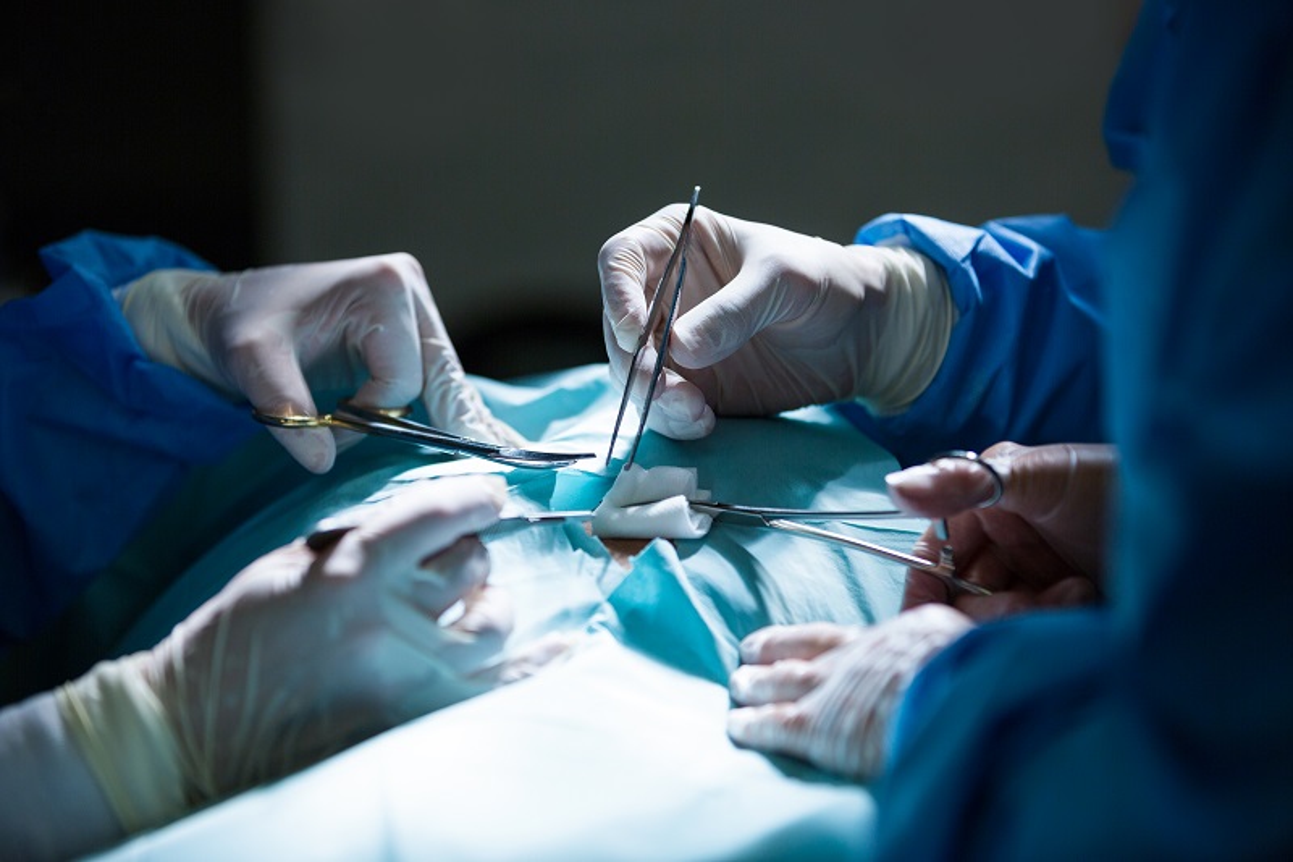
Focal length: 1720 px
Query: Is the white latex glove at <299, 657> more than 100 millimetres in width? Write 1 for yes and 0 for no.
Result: 0
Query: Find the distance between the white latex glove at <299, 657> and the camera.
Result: Approximately 728 millimetres.
